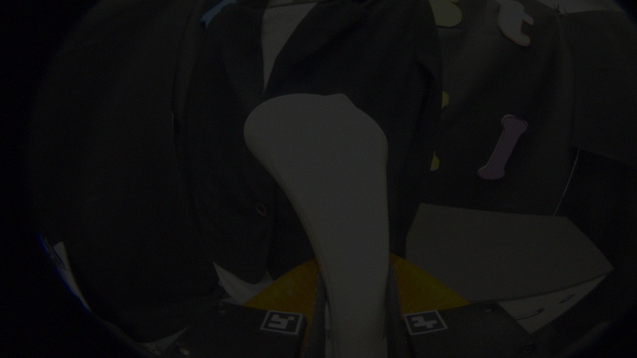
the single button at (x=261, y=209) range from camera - 30.7 centimetres.
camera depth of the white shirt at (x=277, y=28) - 25.7 centimetres.
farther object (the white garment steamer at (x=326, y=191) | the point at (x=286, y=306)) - The white garment steamer at (x=326, y=191).
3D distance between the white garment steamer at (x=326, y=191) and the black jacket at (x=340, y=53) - 21.1 centimetres.
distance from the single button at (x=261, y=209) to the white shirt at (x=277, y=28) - 30.5 centimetres.
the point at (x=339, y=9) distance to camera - 19.5 centimetres.
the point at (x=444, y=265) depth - 27.2 centimetres.
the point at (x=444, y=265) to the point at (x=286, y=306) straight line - 28.7 centimetres.
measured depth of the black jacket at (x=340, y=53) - 22.7 centimetres.
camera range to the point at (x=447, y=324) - 5.2 centimetres.
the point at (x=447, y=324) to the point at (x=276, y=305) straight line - 7.2 centimetres.
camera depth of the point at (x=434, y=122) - 26.1 centimetres.
